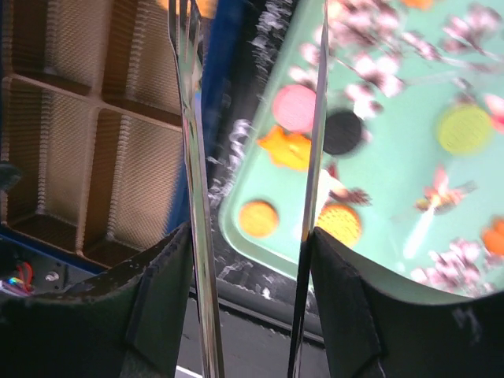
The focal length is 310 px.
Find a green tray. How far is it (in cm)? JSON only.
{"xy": [392, 165], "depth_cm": 30.7}
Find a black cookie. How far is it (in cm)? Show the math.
Pixel: (343, 125)
Edge pixels: (341, 154), (345, 110)
Size in pixels = sqrt((345 - 341)**2 + (154 - 110)**2) = 44 px
True size ~ 4.2 cm
Distance from the camera = focal length * true size / size in pixels = 310 * 4.2 / 44 = 29.6 cm
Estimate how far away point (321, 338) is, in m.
0.397
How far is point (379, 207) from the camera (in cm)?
32.3
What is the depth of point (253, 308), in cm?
40.4
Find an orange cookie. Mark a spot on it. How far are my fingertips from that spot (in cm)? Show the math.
Where the fingertips would meet: pixel (251, 232), depth ~ 14.9 cm
Orange cookie: pixel (257, 216), depth ~ 34.9 cm
Forward = object depth - fingertip depth = 34.9 - 14.9 = 20.0 cm
Right of the fingertips ~ 0.5 cm
Down from the fingertips ~ 0.8 cm
Straight-line distance = sqrt(forward**2 + right**2 + down**2) = sqrt(20.0**2 + 0.5**2 + 0.8**2) = 20.0 cm
